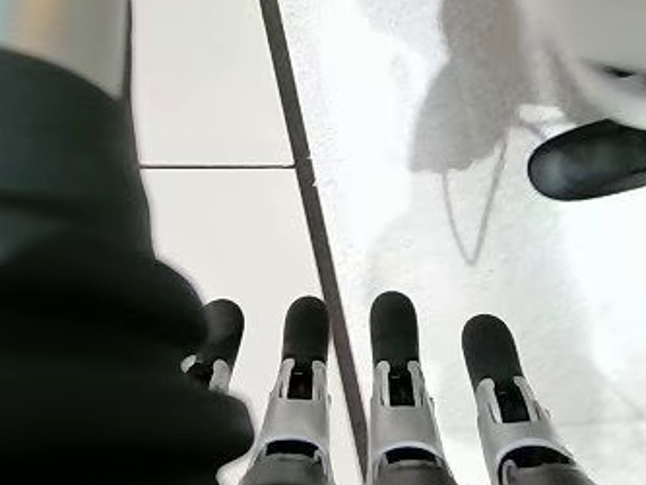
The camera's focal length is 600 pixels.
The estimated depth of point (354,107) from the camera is 0.65 meters.
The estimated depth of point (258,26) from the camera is 0.59 meters.
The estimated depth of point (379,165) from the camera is 0.64 meters.
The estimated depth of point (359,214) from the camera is 0.65 meters.
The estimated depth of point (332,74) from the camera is 0.65 meters.
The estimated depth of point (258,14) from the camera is 0.59 meters.
